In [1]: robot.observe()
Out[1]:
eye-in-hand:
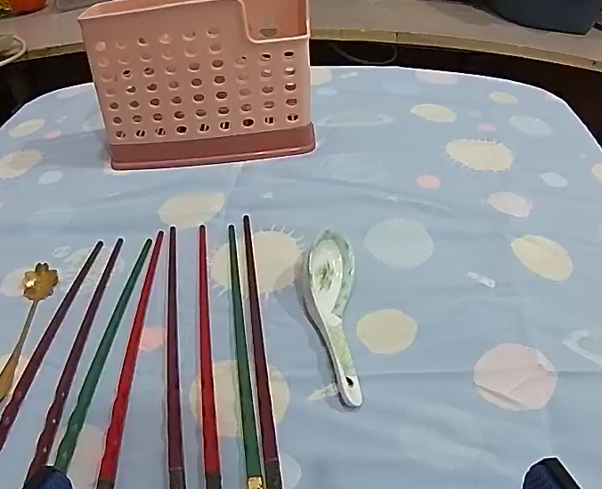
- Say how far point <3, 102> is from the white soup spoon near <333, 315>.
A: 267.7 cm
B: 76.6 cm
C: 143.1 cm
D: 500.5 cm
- B
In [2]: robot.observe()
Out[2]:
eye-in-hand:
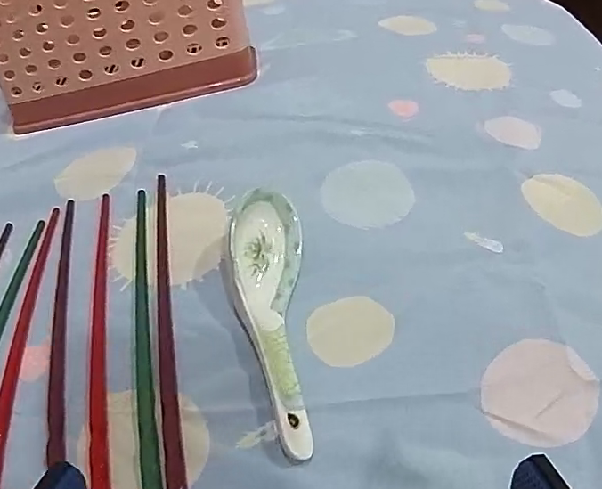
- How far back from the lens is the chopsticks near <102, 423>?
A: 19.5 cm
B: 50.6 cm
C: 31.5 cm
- A
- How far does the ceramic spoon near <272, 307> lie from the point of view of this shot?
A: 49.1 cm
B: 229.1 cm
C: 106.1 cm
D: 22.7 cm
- D
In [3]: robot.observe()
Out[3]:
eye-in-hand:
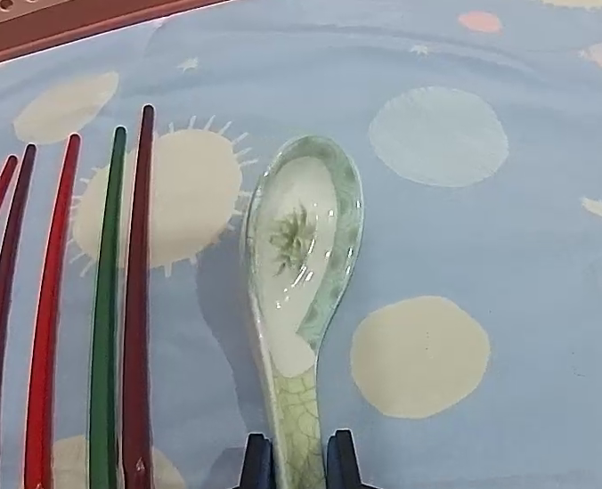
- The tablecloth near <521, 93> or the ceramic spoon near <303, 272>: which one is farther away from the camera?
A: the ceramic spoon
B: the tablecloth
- B
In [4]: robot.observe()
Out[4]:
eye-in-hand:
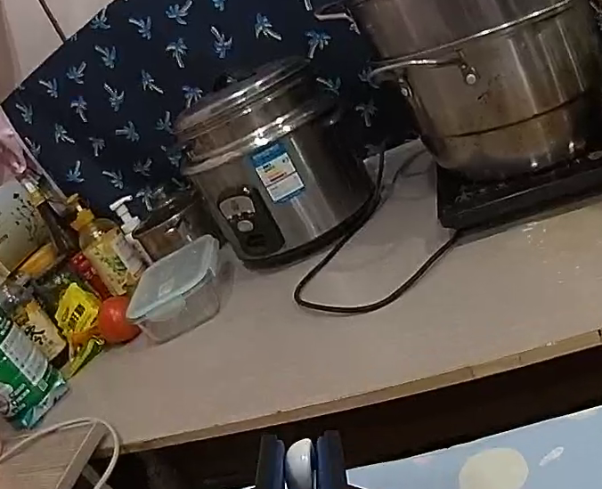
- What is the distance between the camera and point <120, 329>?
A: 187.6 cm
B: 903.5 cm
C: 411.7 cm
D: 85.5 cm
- D
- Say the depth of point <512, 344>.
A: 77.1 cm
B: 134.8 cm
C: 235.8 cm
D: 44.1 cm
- D
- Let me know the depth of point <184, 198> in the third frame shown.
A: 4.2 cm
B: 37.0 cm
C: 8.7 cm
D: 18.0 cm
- D
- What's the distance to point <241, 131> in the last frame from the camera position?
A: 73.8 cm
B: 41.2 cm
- A
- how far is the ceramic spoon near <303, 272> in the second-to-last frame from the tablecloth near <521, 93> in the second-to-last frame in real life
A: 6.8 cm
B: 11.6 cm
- B
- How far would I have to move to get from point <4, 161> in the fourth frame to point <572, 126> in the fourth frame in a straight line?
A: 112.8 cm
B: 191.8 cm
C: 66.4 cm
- A
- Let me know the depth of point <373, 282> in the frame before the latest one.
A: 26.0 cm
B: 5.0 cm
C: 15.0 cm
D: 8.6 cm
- C
